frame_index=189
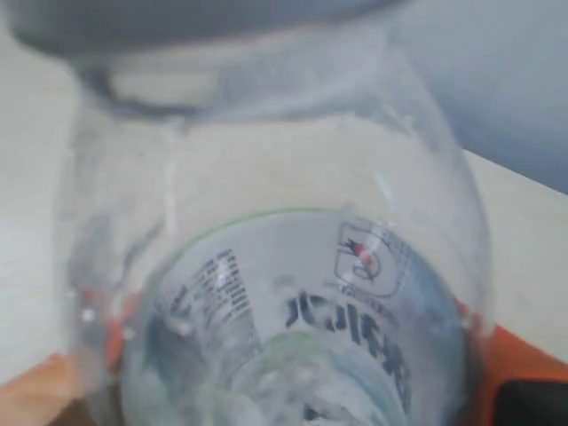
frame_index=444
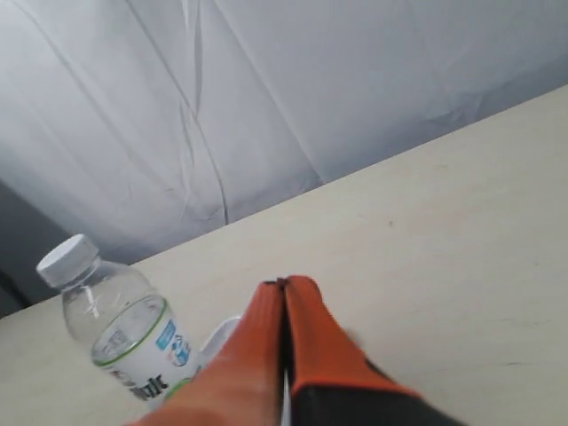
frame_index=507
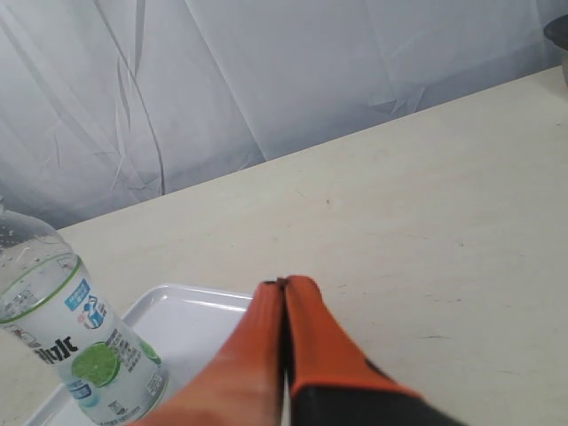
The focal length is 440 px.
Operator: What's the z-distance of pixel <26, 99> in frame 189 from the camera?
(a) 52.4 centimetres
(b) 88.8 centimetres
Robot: (a)
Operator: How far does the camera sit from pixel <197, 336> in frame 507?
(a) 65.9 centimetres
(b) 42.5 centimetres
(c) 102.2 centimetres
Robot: (b)
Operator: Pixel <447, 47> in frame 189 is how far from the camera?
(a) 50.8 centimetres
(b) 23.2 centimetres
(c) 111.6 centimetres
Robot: (a)
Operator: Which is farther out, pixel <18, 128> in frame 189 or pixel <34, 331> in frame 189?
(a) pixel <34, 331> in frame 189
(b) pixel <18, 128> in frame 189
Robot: (b)
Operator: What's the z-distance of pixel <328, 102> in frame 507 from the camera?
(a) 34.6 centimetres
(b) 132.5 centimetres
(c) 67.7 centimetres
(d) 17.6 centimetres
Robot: (c)
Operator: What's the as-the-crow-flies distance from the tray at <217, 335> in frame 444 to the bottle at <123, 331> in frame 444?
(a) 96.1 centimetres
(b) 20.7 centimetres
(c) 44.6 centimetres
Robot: (b)
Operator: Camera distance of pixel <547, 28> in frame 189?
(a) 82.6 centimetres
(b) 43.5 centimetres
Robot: (b)
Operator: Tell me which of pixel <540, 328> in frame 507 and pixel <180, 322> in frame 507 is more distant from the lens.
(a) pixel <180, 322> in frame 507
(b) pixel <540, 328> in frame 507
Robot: (a)
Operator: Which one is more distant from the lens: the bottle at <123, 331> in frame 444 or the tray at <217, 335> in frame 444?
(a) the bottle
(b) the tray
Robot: (b)
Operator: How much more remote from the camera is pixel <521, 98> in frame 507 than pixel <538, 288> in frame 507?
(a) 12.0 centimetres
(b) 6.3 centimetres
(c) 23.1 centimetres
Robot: (c)
